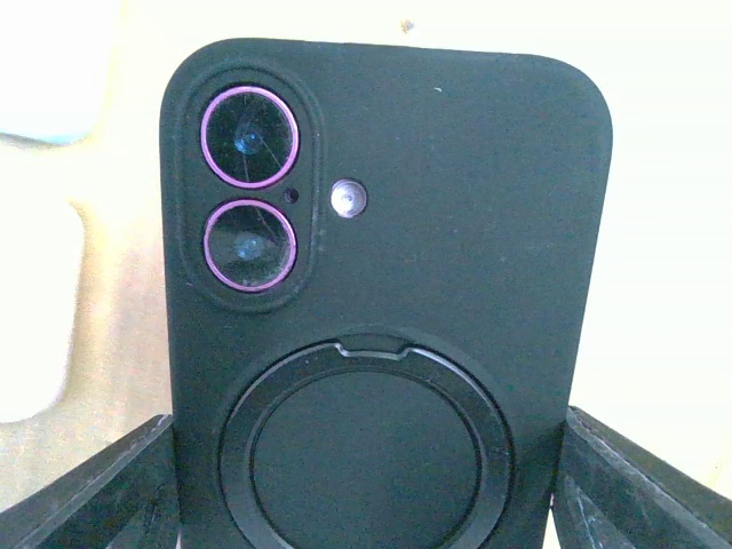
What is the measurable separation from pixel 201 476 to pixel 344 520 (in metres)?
0.029

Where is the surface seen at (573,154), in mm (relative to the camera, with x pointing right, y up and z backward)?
(35, 21, -74)

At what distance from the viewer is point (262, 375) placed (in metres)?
0.081

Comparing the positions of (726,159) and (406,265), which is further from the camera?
(726,159)

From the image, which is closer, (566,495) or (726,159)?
(566,495)

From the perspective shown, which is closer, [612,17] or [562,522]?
[562,522]

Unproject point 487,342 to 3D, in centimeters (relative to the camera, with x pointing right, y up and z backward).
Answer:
(2.2, -1.1, -8.0)

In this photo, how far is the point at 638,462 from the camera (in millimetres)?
68

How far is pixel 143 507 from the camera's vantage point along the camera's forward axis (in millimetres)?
82

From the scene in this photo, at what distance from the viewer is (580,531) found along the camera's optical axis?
0.272 feet

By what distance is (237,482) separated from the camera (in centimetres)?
8.4

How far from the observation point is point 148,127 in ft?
0.498

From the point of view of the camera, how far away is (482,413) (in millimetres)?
81

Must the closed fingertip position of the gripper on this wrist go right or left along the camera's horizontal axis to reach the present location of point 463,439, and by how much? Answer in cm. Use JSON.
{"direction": "right", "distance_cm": 1.8}

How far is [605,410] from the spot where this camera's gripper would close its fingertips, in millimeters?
93

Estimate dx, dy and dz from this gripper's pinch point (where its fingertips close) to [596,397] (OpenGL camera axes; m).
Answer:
(0.075, -0.004, -0.050)

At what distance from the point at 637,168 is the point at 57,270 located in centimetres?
19.7

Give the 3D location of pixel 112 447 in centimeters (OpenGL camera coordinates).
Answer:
(-4.3, -2.9, -7.7)

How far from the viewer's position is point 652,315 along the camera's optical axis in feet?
0.472

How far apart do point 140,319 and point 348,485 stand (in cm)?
10.4

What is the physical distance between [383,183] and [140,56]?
126mm

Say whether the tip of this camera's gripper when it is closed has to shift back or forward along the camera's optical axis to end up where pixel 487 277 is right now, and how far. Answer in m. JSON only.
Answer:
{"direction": "back", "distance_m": 0.017}

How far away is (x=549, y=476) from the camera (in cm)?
8.5

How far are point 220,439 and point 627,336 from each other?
0.421 feet

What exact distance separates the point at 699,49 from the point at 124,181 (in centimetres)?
19.4
